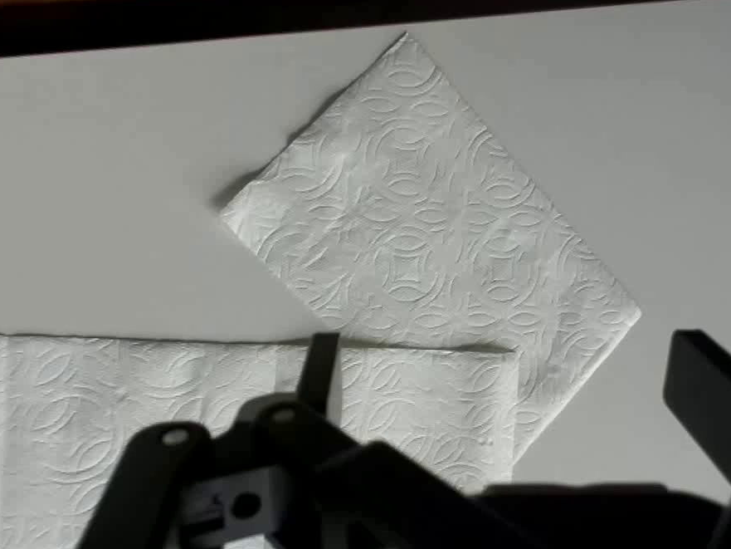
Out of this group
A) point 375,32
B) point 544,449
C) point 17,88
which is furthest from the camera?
point 544,449

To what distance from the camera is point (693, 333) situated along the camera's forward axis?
0.490 ft

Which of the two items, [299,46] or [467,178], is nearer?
[299,46]

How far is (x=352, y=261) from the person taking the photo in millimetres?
415

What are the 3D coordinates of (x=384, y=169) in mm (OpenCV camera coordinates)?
(13, -72, 418)

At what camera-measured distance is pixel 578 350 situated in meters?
0.456

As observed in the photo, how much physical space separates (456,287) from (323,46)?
18.7 cm

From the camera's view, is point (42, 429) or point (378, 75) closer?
point (42, 429)

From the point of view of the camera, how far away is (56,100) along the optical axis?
1.223 feet

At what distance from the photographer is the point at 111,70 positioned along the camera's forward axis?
379mm

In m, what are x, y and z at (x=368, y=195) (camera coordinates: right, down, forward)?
(0.003, -0.054, 0.416)

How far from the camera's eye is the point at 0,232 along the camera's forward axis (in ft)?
1.208

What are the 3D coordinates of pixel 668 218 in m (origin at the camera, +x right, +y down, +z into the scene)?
(0.239, -0.045, 0.470)

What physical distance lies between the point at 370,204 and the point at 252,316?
4.29 inches

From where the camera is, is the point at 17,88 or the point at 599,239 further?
the point at 599,239

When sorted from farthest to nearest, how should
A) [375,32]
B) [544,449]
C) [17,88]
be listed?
1. [544,449]
2. [375,32]
3. [17,88]

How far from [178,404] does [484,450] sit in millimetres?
216

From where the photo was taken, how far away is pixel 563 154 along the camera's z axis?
1.471ft

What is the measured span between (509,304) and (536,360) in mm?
48

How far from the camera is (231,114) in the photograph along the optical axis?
39.5 centimetres

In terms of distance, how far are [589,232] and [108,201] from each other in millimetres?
335

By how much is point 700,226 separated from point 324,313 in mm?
310

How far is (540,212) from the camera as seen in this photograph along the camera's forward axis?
44.5 cm
